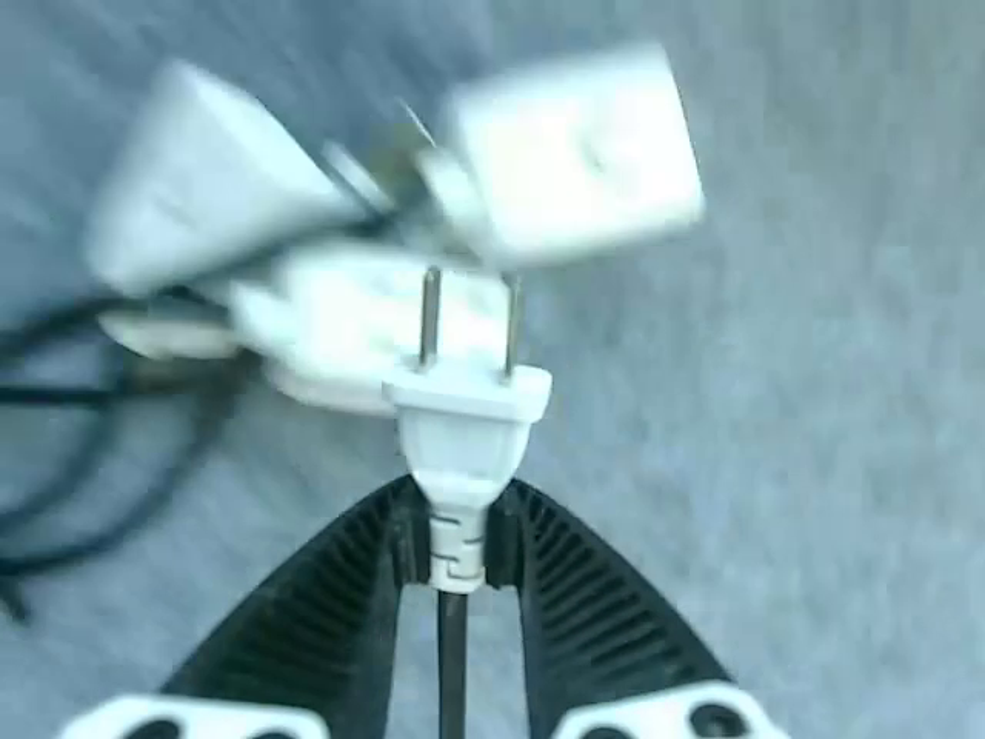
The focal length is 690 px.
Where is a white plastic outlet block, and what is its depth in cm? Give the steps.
Pixel: (570, 165)
Edges: (433, 190), (686, 131)
Apparent span = √((686 - 433)² + (190 - 131)²) = 260 px
Physical span ≈ 5.4 cm
Distance from the camera = focal length × physical span / apparent span = 690 × 5.4 / 260 = 14.3 cm
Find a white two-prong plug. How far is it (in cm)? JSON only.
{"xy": [467, 414], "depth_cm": 12.0}
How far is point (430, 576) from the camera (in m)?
0.122
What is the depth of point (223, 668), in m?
0.081
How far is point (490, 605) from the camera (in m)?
0.187
